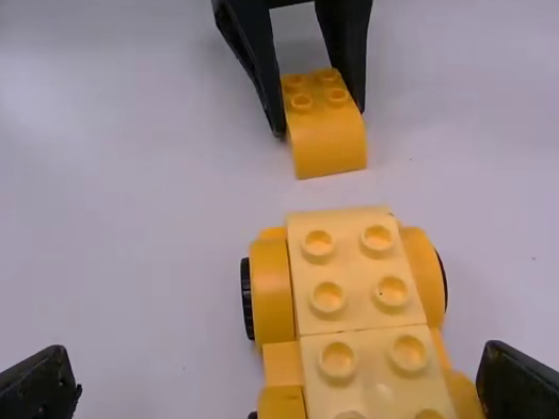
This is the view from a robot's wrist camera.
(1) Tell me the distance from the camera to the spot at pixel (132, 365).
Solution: 5.4 inches.
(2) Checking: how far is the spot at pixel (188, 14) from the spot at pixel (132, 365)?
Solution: 9.3 inches.
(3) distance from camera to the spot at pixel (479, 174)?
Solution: 7.3 inches.
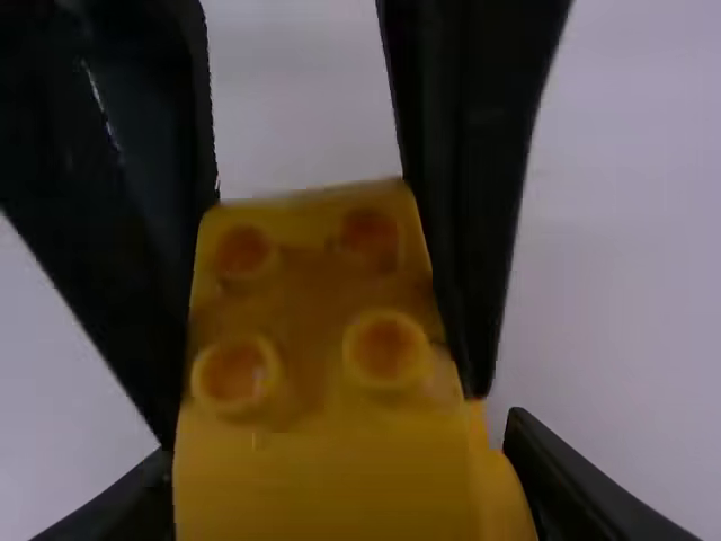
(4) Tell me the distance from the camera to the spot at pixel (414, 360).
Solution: 2.1 inches.
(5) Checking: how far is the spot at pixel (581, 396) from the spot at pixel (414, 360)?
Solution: 3.1 inches.
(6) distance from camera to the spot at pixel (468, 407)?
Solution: 2.2 inches.
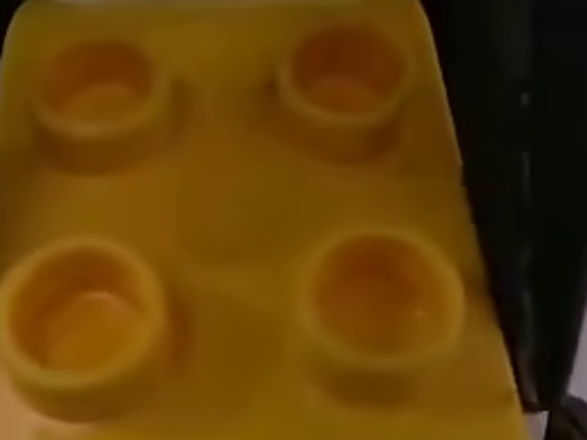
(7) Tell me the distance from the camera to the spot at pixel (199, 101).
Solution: 2.4 inches.
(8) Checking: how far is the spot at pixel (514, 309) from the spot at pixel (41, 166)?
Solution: 1.4 inches.
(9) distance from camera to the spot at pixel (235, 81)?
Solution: 2.5 inches.
